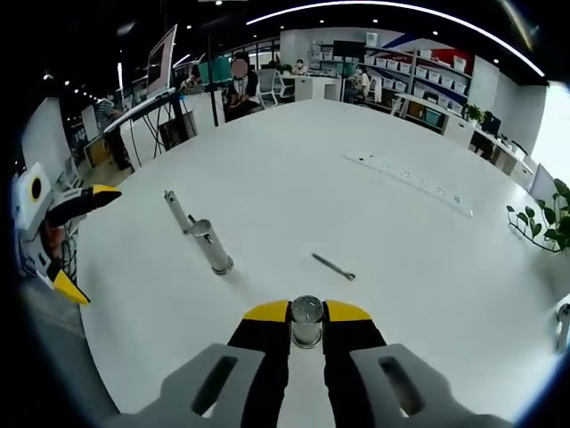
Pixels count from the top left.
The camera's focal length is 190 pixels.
<question>Which has the larger distance to the camera, the surface at (374, 151) or the surface at (355, 99)?
A) the surface at (355, 99) B) the surface at (374, 151)</question>
<answer>A) the surface at (355, 99)</answer>
<question>Quick one: depth of the surface at (425, 123)?
A) 304.3cm B) 115.5cm C) 187.5cm D) 493.9cm</question>
<answer>A) 304.3cm</answer>
<question>Quick one: depth of the surface at (341, 234)?
A) 22.9cm B) 11.2cm</question>
<answer>A) 22.9cm</answer>
<question>How much farther away does the surface at (324, 68) sit than the surface at (280, 172)?
A) 621.8cm B) 357.8cm</question>
<answer>B) 357.8cm</answer>
